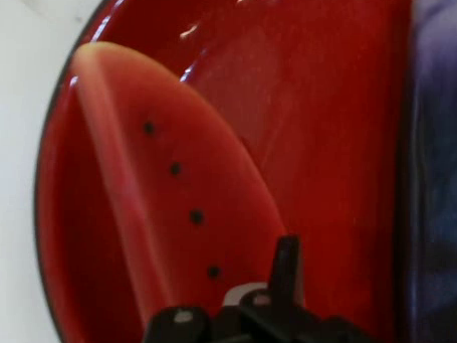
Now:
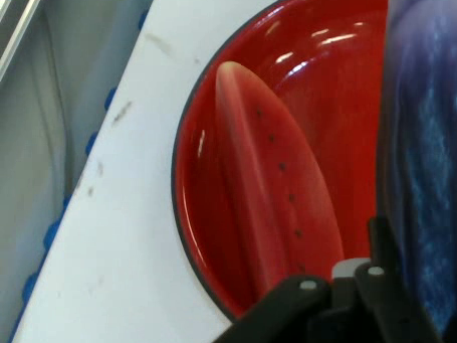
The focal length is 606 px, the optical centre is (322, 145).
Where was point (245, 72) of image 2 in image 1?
[123, 58]
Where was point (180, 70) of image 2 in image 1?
[53, 35]
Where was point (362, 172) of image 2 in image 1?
[328, 186]
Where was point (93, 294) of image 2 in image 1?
out of view
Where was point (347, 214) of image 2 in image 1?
[308, 251]
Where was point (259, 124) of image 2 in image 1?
[150, 147]
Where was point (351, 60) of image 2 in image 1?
[307, 13]
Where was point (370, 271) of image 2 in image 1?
on the gripper
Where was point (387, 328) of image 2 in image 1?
on the gripper
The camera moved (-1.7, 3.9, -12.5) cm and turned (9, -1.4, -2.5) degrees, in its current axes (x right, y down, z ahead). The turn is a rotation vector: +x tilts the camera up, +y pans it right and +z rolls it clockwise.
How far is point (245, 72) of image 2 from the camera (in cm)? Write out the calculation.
Same point in image 1: (123, 58)
Lens distortion: small
With the camera's turn undone = (123, 58) rotated by (-9, 1.4, 2.5) degrees = (143, 146)
Parallax in x = 143 − 245 = -102 px
Pixels from centre = 143 − 322 = -179 px
Depth = (focal length × move right − pixels from centre × move ahead) ÷ parallax = (606 × (-1.7) − (-179) × (-12.5)) ÷ (-102) = (-1030.2 − 2237.5) ÷ (-102) = -3267.7 ÷ (-102) = 32.0 cm
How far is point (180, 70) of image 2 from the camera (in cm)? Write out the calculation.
Same point in image 1: (53, 35)
Lens distortion: small
With the camera's turn undone = (53, 35) rotated by (-9, 1.4, 2.5) degrees = (78, 121)
Parallax in x = 78 − 180 = -102 px
Pixels from centre = 78 − 322 = -244 px
Depth = (focal length × move right − pixels from centre × move ahead) ÷ parallax = (606 × (-1.7) − (-244) × (-12.5)) ÷ (-102) = (-1030.2 − 3050) ÷ (-102) = -4080.2 ÷ (-102) = 40.0 cm
